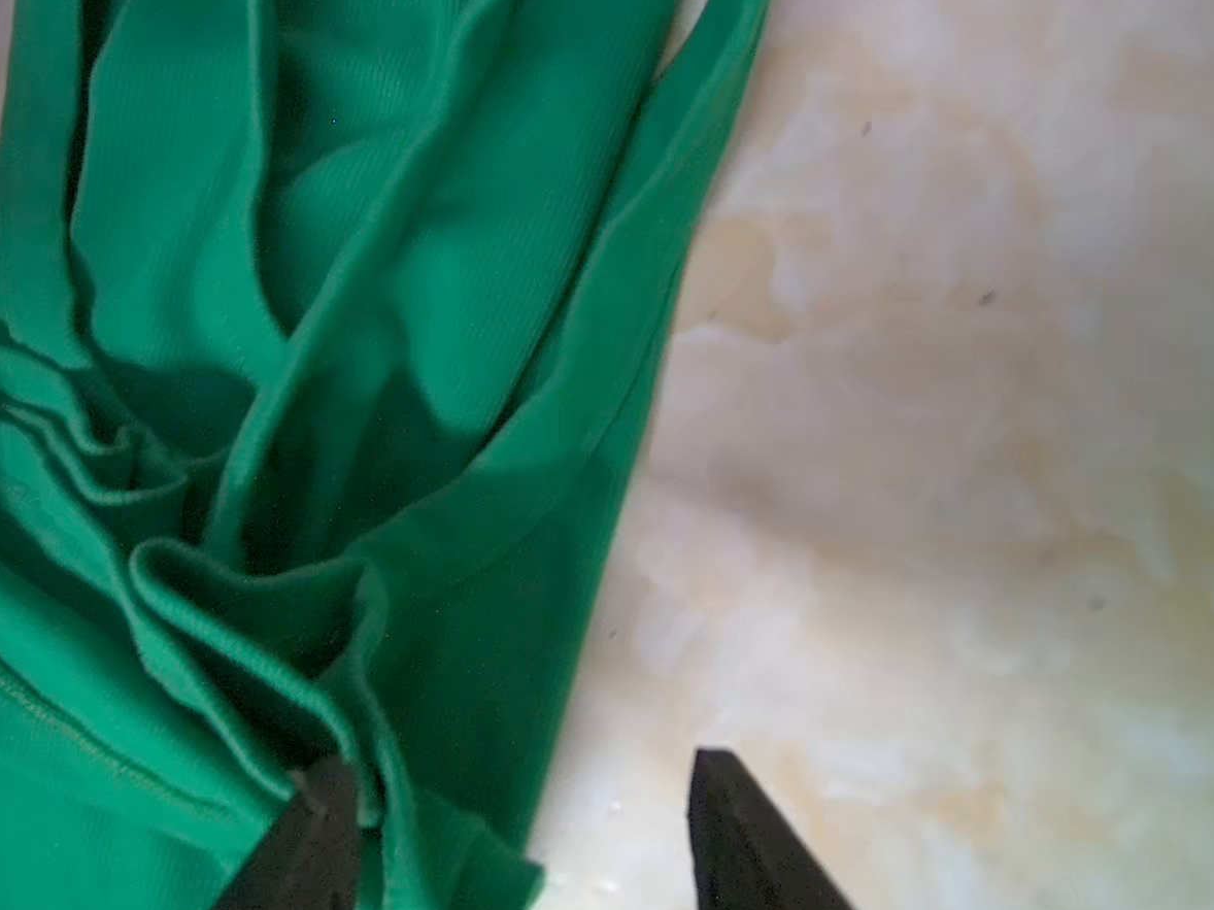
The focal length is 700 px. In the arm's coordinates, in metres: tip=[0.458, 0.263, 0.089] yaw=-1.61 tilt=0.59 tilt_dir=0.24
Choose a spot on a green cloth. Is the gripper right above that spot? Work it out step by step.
Green cloth: pixel (244, 479)
Where the gripper would land: (565, 681)
Error right in the picture ≈ -0.065 m
Error up in the picture ≈ 0.044 m
Picture right, in the arm's axes = (cos(yaw), sin(yaw)) = (cos(-1.61), sin(-1.61)) = (-0.039, -0.999)
Picture up, in the arm's axes = (-sin(yaw), cos(yaw)) = (0.999, -0.039)
Move = error right × picture right + error up × picture up = -0.065 × (-0.039, -0.999) + 0.044 × (0.999, -0.039) = (0.046, 0.063) m
Target = tip + move = (0.458, 0.263) + (0.046, 0.063) = (0.504, 0.326) m
Distance to move = √(0.046² + 0.063²) = 0.078 m
Lined up (within 0.02 m)? 0.078 ≥ 0.02, so no
